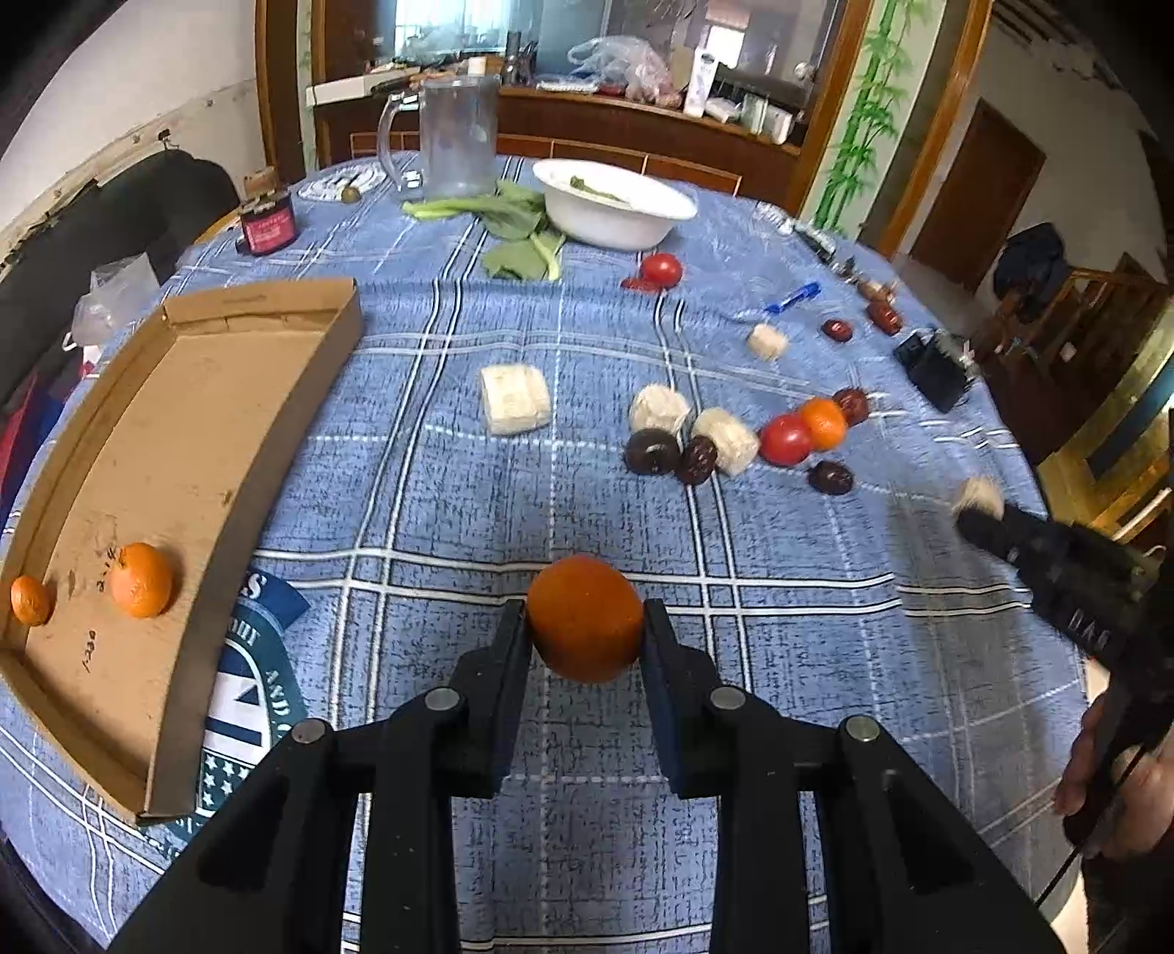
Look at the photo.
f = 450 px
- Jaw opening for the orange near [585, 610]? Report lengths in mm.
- approx. 28 mm
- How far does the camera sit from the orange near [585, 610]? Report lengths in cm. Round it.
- approx. 11 cm
